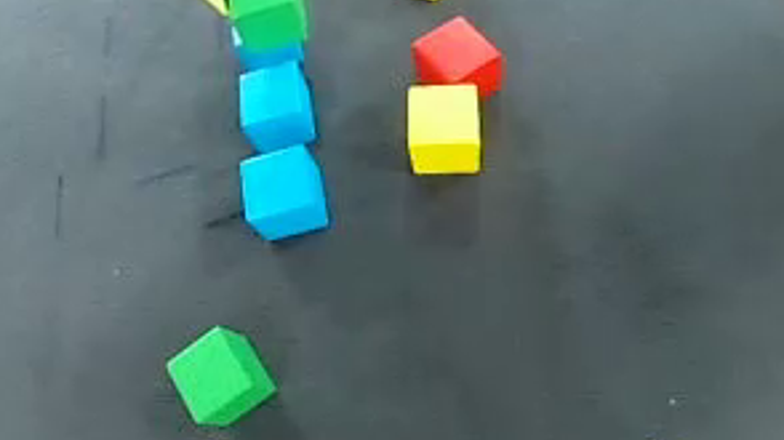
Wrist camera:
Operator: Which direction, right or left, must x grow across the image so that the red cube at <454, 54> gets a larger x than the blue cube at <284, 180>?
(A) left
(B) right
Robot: (B)
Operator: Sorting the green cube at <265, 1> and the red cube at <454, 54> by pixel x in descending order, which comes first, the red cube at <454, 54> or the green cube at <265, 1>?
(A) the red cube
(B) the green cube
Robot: (A)
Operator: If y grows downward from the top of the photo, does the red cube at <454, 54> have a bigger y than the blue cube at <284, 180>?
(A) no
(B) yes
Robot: (A)
